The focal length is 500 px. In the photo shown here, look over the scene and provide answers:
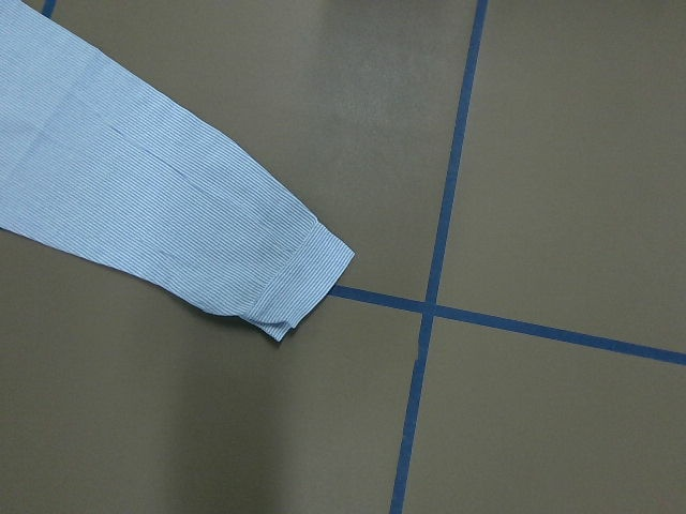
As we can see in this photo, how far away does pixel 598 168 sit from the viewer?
46.3 centimetres

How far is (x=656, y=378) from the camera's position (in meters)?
0.436

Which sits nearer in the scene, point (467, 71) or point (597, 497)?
point (597, 497)

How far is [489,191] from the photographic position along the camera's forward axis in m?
0.454

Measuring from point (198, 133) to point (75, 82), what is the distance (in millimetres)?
121

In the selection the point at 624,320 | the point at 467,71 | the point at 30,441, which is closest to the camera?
the point at 30,441

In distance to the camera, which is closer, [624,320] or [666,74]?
[624,320]

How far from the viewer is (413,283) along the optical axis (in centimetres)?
43.7

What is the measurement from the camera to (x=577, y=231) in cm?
45.3

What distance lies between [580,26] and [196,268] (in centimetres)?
43.4

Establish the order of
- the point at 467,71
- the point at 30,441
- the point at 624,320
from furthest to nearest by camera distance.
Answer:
1. the point at 467,71
2. the point at 624,320
3. the point at 30,441

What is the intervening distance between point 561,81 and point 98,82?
1.419 feet

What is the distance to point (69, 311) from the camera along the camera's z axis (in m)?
0.417

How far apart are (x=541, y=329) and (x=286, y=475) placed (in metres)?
0.252

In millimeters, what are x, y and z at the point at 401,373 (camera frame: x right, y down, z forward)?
(49, 101, 425)

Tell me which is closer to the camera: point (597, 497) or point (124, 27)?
point (597, 497)

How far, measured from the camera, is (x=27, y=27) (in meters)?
0.455

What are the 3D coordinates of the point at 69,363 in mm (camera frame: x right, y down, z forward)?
(-228, 90, 411)

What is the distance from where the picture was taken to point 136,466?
15.85 inches

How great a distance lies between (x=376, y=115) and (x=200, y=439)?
1.060ft

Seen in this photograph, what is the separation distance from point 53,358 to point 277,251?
20.5 centimetres

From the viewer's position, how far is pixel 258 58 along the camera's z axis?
0.462 meters

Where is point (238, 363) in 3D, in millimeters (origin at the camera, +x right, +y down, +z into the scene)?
(-90, 92, 420)
